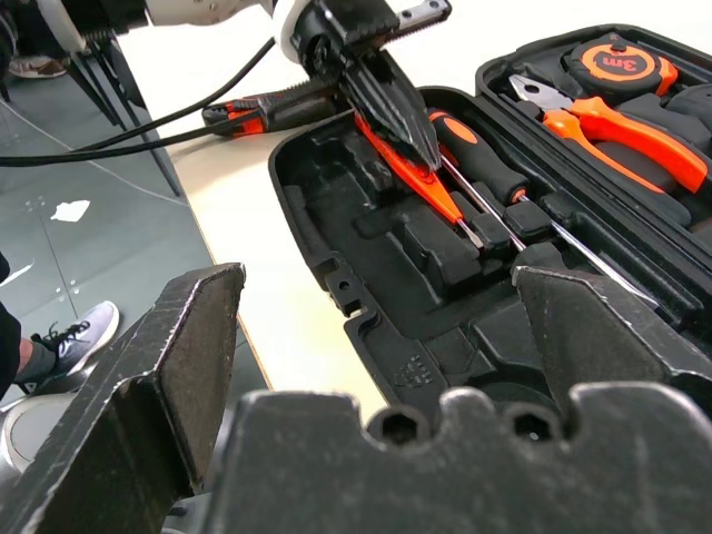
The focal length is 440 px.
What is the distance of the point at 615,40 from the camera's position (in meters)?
0.30

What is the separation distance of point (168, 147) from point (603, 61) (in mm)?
309

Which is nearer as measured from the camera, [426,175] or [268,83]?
[426,175]

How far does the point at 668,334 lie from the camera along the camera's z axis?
6.5 cm

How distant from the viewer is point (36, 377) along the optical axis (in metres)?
1.00

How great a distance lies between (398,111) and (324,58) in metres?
0.05

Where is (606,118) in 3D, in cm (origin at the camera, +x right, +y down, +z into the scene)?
(14.8, -8.7, 25.7)

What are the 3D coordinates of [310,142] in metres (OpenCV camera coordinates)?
(-0.027, -0.078, 0.277)

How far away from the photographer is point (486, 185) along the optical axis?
247 millimetres

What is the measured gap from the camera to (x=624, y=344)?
6.5 centimetres

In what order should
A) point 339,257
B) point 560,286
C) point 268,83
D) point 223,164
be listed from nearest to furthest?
1. point 560,286
2. point 339,257
3. point 223,164
4. point 268,83

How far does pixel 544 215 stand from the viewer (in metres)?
0.22

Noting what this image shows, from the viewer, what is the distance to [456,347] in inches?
7.64

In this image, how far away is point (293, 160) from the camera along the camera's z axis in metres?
0.27

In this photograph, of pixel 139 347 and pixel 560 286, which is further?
pixel 560 286

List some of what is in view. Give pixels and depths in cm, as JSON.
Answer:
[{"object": "slim red screwdriver", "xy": [411, 179], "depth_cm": 24.5}]

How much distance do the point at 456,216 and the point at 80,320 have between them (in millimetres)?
1173

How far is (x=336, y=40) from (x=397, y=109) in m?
0.05
